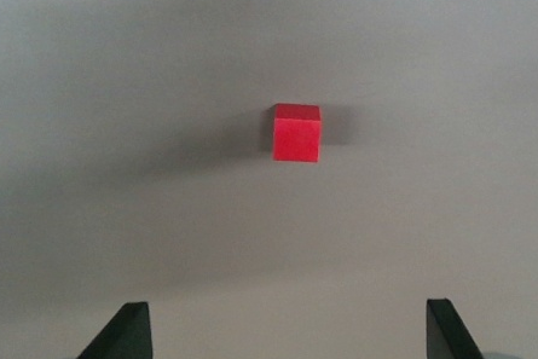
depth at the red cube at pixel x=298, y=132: 35.0 centimeters.
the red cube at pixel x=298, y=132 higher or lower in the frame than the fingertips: Higher.
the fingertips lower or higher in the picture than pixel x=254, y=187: Lower.
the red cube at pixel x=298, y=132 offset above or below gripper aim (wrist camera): Up by 4.2 centimeters.
